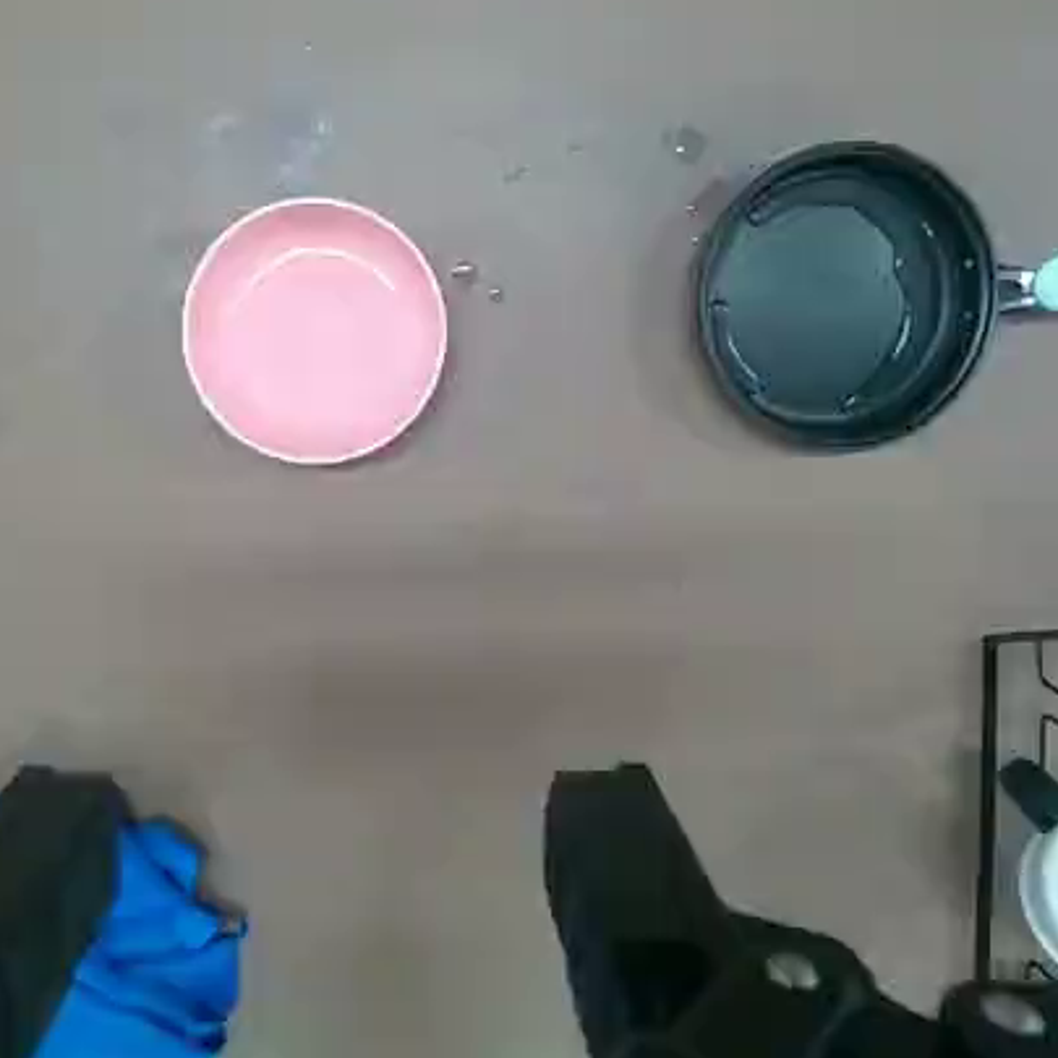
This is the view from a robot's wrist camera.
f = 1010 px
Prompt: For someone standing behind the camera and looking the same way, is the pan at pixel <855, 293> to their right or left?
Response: Right.

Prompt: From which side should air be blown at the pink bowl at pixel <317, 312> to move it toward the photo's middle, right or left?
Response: Left.

